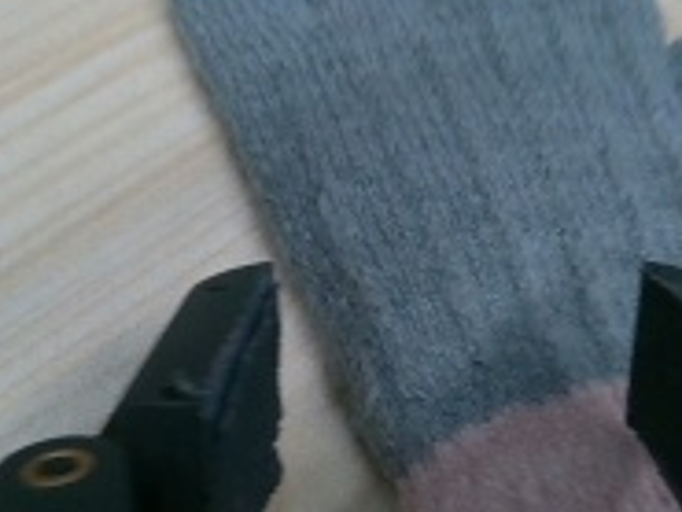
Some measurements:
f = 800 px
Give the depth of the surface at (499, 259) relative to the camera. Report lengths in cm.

about 12.6 cm

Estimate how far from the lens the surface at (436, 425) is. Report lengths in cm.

about 11.3 cm

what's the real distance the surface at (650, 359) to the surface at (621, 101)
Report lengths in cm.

about 7.2 cm

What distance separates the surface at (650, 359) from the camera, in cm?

about 9.0 cm

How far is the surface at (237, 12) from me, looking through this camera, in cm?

about 15.3 cm

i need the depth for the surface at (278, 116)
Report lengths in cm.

about 14.0 cm

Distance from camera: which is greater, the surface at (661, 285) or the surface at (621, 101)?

the surface at (621, 101)

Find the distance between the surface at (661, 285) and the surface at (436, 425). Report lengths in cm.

about 4.0 cm

